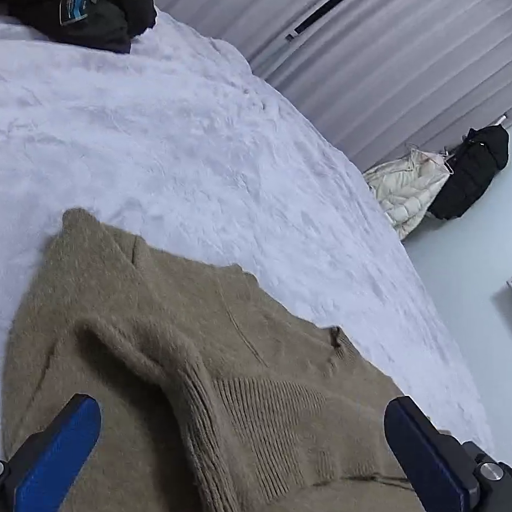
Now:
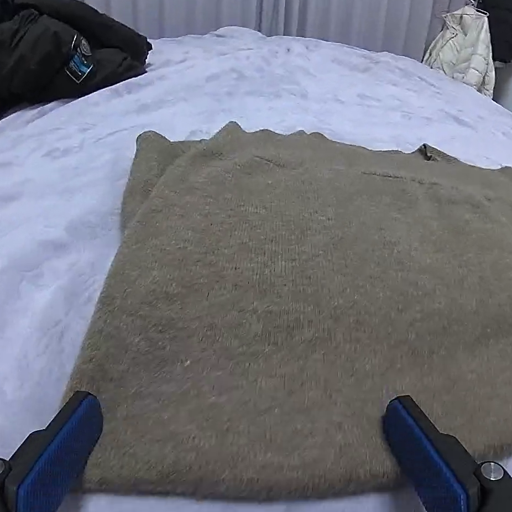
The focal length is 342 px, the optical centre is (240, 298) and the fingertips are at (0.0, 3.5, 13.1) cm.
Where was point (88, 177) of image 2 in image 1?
out of view
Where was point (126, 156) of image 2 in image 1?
[45, 206]
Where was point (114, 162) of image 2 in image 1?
[29, 206]
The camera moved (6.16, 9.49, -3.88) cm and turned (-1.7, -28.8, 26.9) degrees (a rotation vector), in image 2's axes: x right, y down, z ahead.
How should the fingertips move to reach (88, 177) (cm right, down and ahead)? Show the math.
Match in image 1: out of view, so can't triangulate
Depth ≈ 24.1 cm
Right of the camera ≈ -12.1 cm
Down from the camera ≈ -9.7 cm
Offset = (right, down, depth) − fingertips = (-12.1, -9.7, 24.1) − (0.0, 3.5, 13.1) = (-12.1, -13.2, 11.0) cm
Is that point where the fingertips would close? no
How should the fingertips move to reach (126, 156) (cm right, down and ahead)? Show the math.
Match in image 1: (45, 206)
Lens distortion: too large to triangulate
Depth ≈ 26.9 cm
Right of the camera ≈ -10.0 cm
Down from the camera ≈ -12.5 cm
Offset = (right, down, depth) − fingertips = (-10.0, -12.5, 26.9) − (0.0, 3.5, 13.1) = (-10.0, -16.0, 13.8) cm
Is that point where the fingertips would close? no
